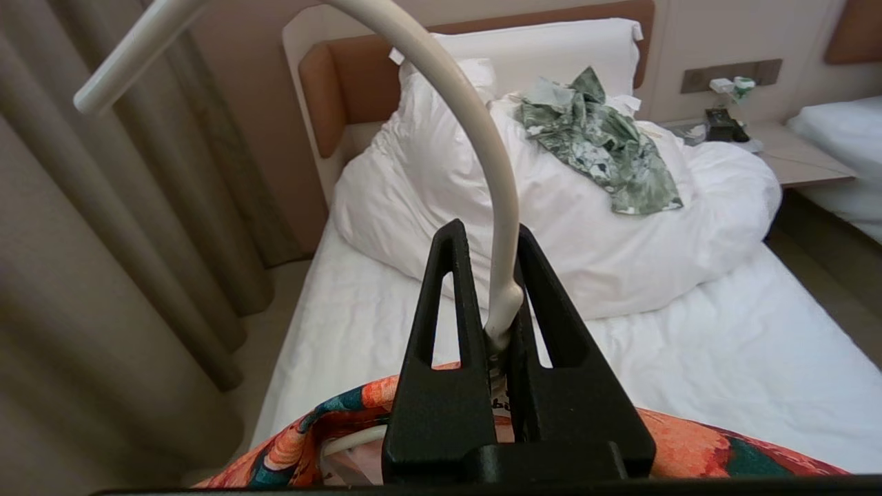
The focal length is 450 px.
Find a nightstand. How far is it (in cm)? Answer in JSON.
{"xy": [792, 151], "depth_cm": 163.4}
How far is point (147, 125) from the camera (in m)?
1.504
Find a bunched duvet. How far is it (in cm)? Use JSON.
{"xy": [620, 227], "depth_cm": 95.0}
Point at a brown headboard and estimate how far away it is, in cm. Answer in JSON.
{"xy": [324, 89], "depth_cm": 145.4}
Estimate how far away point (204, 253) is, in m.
1.847
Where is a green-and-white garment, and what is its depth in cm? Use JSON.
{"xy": [599, 138], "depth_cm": 95.2}
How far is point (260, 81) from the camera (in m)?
1.729
